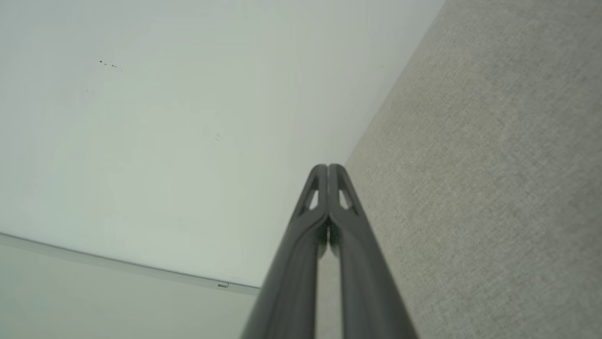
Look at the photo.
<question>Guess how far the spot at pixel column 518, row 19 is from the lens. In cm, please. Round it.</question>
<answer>about 19 centimetres</answer>
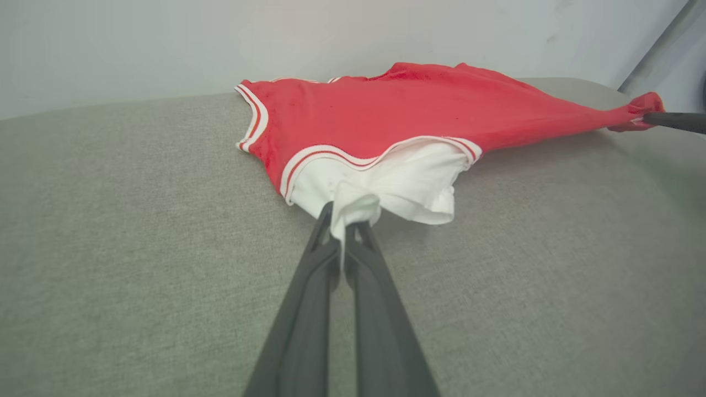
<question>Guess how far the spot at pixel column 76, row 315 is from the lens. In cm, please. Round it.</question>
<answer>about 14 centimetres</answer>
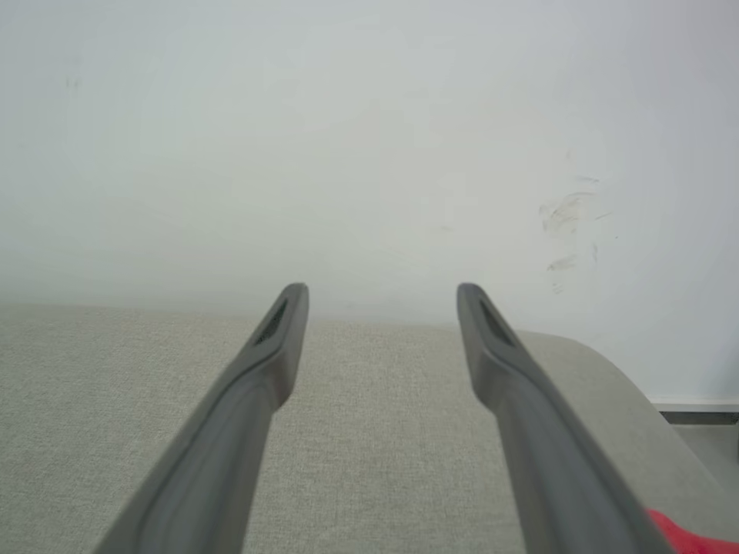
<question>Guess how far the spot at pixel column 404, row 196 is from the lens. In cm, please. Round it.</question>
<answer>about 57 centimetres</answer>
